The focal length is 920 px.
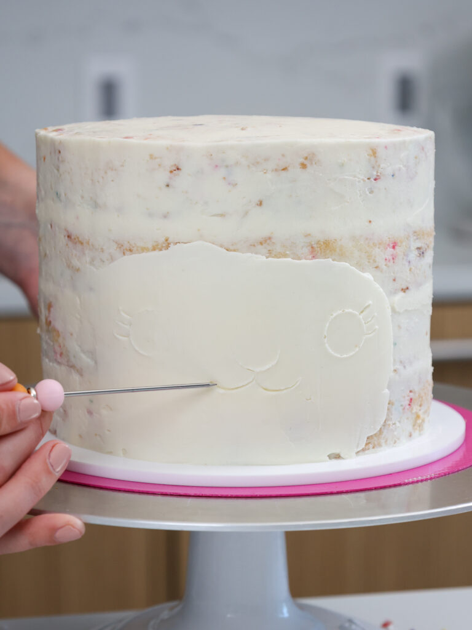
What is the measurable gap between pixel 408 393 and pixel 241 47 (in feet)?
5.52

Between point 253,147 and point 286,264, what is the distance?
0.11 metres

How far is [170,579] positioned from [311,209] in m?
1.46

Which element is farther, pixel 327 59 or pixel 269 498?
pixel 327 59

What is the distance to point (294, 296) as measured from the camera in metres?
0.85

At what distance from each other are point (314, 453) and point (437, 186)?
5.87ft

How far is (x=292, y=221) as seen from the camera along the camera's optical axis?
847 millimetres

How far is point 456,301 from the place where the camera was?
2092 millimetres

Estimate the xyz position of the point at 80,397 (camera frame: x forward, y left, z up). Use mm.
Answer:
(935, 158, -84)

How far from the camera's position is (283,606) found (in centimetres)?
99

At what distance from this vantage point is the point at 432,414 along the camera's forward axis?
1043 mm

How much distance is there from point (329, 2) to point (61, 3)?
698mm

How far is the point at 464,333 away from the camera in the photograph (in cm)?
211

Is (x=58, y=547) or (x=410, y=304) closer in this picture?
(x=410, y=304)

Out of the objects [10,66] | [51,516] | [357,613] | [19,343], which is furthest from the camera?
[10,66]

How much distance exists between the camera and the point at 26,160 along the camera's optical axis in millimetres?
2389

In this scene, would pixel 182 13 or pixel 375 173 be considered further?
pixel 182 13

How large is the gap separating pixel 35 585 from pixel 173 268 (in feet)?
4.78

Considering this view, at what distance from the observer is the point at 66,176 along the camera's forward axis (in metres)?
0.90

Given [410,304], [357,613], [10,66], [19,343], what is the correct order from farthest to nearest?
[10,66]
[19,343]
[357,613]
[410,304]

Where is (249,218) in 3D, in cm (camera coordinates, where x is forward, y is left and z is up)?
(84, -1, 9)

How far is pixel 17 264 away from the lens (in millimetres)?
1372

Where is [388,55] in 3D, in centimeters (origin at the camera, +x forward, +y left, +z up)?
(249, -41, 70)
